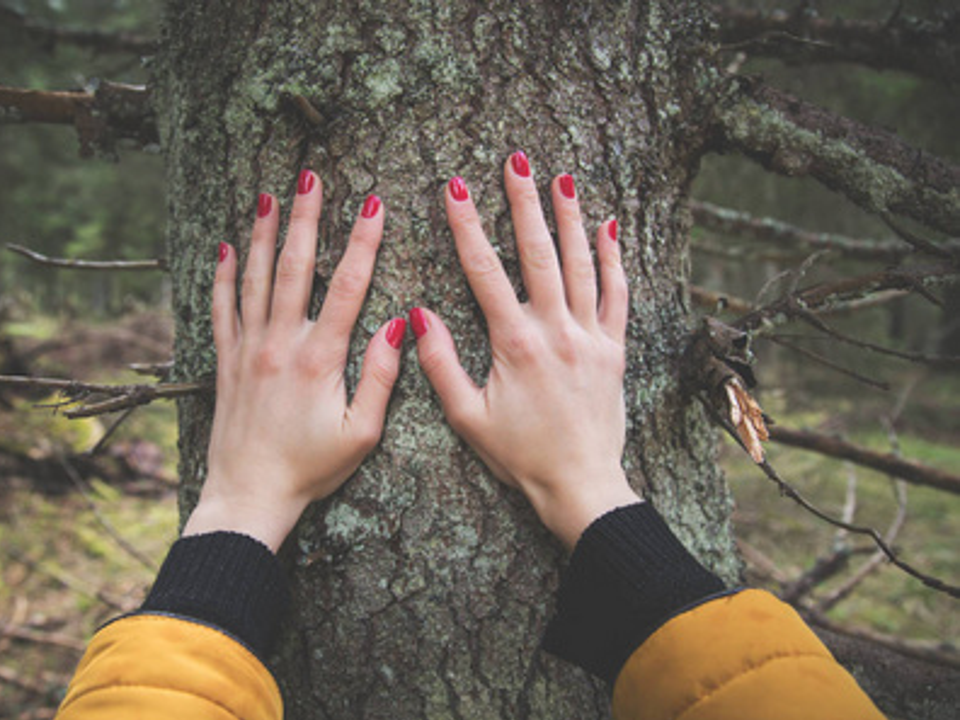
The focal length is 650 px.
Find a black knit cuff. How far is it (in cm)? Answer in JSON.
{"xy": [624, 590], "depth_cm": 30.4}
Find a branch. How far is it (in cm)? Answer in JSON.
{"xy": [95, 389], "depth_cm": 32.0}
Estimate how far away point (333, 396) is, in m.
0.34
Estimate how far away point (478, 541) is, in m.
0.34
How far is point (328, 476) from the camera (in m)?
0.34
